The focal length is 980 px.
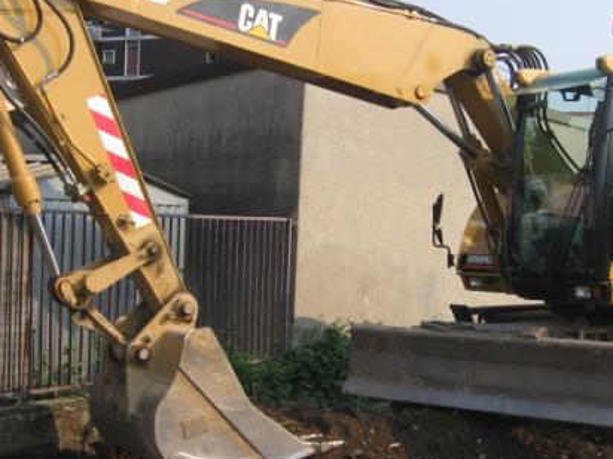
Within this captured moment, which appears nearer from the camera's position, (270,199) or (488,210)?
(488,210)

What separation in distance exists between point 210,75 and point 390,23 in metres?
5.22

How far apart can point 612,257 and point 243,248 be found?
4.46 metres

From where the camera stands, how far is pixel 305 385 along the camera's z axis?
9689 millimetres

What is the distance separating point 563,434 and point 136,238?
3593 mm

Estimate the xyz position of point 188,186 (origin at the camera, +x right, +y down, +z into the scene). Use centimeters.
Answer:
(-146, -53, 1232)

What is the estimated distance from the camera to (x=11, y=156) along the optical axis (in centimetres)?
588

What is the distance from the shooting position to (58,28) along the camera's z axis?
5.93 metres

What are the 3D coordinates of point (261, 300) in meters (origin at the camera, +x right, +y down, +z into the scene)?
(-0.50, 0.79, 10.81)

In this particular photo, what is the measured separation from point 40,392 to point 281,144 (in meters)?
4.17

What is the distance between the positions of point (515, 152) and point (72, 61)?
364 centimetres

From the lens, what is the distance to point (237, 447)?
6029mm

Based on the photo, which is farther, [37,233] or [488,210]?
[488,210]

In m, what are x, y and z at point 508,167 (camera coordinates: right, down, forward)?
(1.66, -0.51, 8.01)

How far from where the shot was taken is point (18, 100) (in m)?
6.02

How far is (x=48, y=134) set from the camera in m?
5.94

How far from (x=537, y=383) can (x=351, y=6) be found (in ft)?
9.85

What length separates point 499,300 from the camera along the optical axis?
45.9ft

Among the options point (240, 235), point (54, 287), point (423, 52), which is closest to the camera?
point (54, 287)

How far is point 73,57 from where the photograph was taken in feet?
19.5

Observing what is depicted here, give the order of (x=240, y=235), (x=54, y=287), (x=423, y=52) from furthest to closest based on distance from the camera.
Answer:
(x=240, y=235)
(x=423, y=52)
(x=54, y=287)

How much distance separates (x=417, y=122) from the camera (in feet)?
41.7

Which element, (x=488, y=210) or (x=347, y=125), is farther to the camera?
(x=347, y=125)
